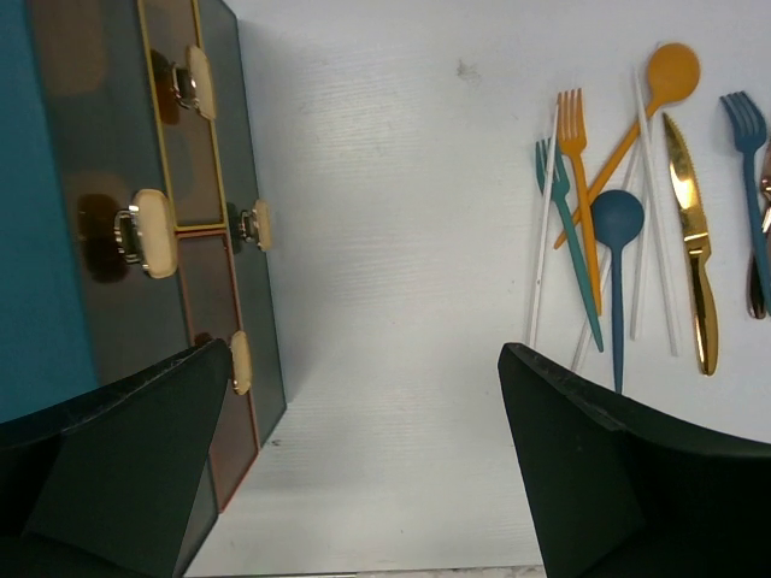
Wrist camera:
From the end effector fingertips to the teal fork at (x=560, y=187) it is 11.2 inches.
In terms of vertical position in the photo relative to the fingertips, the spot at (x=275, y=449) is further down.
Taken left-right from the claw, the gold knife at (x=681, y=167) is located 9.4 inches right.
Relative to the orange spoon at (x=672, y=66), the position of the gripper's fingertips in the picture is lower.
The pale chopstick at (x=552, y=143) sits 11.2 inches from the gripper's fingertips.
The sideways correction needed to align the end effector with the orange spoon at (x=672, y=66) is 8.7 inches right.
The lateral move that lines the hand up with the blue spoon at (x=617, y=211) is 7.4 inches right.
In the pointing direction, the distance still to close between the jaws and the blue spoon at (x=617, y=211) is 7.9 inches.
